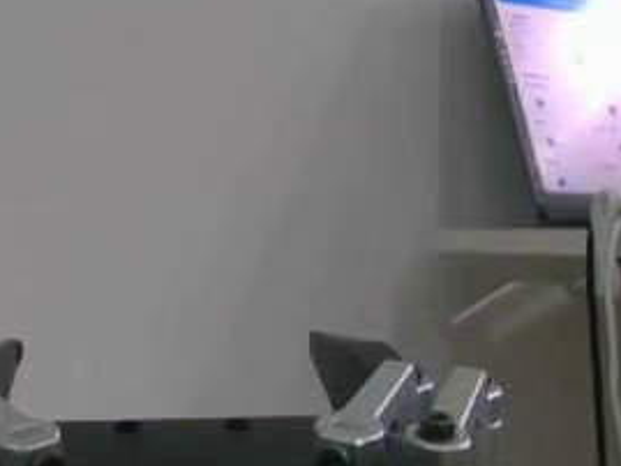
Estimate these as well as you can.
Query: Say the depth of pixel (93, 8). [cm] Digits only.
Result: 59.7
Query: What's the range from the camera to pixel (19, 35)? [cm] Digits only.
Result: 56.7
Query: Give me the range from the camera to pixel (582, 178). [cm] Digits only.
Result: 71.1
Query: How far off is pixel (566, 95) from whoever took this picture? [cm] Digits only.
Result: 74.2
